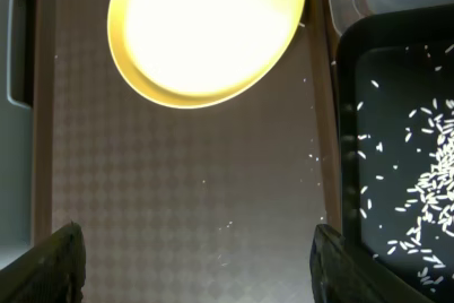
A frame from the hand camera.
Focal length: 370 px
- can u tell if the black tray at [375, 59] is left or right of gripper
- right
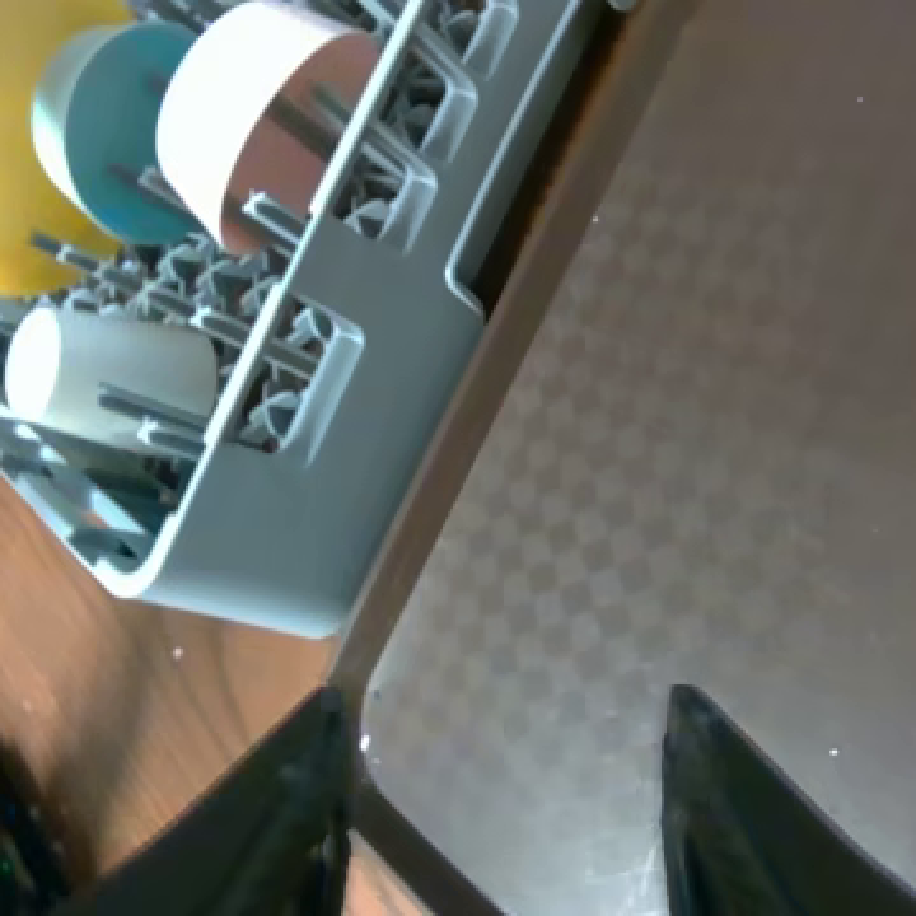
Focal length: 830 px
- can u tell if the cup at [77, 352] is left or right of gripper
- left
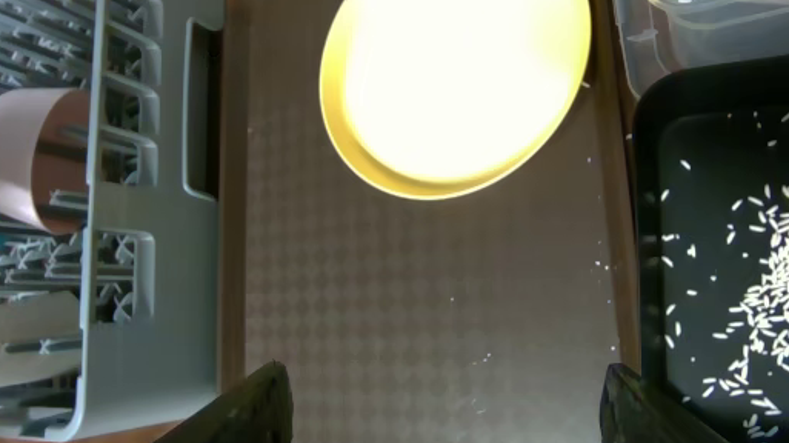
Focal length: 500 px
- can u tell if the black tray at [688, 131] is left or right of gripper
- right
